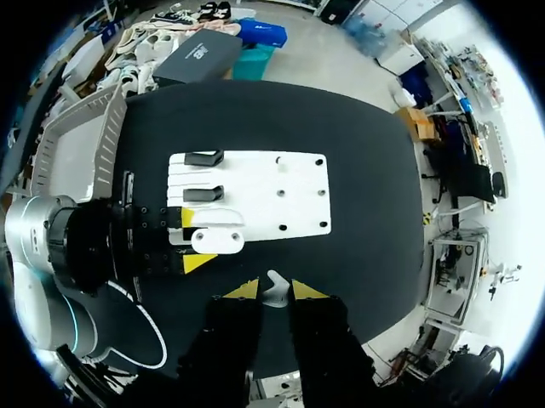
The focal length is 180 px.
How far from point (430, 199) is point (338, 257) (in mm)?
2138

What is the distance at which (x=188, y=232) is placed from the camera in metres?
0.26

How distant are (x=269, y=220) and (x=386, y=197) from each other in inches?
12.02

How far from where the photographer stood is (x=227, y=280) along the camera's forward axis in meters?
0.30

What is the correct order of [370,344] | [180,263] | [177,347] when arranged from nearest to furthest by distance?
[180,263] → [177,347] → [370,344]

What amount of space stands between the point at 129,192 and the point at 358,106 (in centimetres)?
52.2

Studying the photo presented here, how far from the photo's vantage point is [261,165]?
310 millimetres

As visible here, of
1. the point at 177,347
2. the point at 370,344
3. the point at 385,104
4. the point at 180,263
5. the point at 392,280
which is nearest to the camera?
the point at 180,263

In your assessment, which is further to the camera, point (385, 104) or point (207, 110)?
point (385, 104)

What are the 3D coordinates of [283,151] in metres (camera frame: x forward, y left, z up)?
(0.329, -0.013, 0.118)

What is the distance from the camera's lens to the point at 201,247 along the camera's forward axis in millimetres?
153

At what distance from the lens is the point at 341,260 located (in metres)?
0.35

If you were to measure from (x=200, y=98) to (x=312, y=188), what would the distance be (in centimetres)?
30.0

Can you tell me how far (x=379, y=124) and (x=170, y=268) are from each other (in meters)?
0.56

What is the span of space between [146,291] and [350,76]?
2172 millimetres

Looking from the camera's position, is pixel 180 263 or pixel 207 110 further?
pixel 207 110

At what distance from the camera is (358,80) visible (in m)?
1.37

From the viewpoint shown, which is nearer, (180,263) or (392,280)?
(180,263)

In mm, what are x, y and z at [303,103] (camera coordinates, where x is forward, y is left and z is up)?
(346, -61, 248)

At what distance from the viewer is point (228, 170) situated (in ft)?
0.97

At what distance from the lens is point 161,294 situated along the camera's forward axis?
26.4 centimetres

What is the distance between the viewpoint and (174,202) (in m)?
0.27

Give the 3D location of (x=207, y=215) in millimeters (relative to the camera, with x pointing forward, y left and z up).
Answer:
(149, 60, -2)
